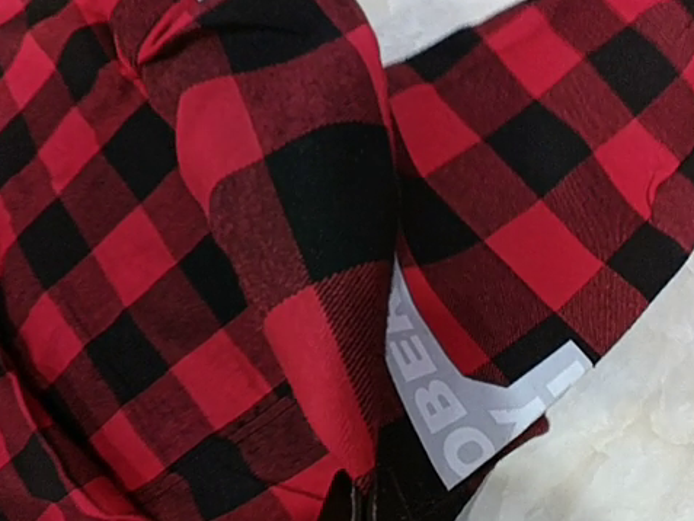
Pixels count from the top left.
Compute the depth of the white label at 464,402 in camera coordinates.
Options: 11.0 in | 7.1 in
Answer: 7.1 in
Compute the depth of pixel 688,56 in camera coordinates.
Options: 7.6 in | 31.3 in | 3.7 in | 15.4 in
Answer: 7.6 in
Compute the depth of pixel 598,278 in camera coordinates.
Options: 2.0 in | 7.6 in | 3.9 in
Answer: 7.6 in
